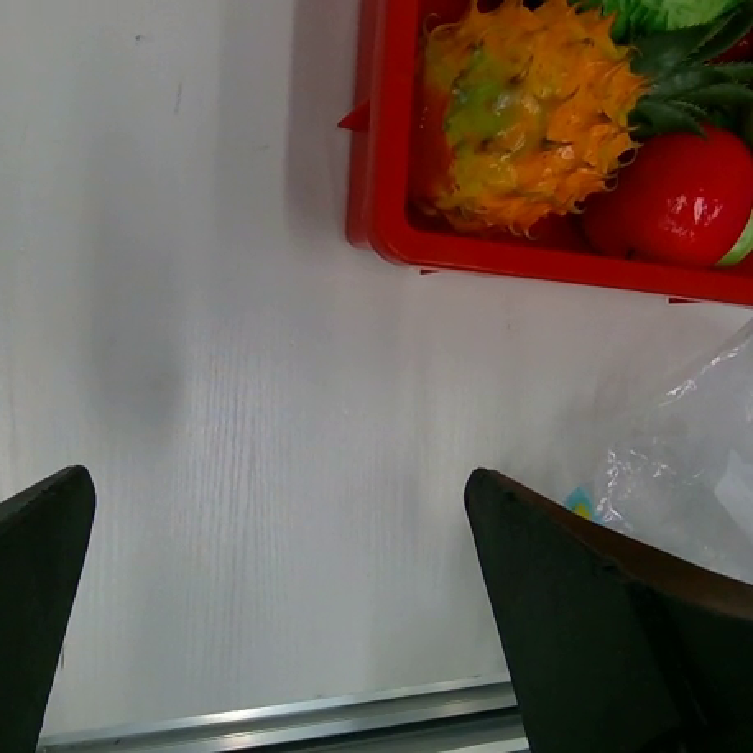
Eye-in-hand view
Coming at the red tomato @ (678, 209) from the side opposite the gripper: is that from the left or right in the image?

right

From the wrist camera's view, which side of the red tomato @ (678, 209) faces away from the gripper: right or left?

right

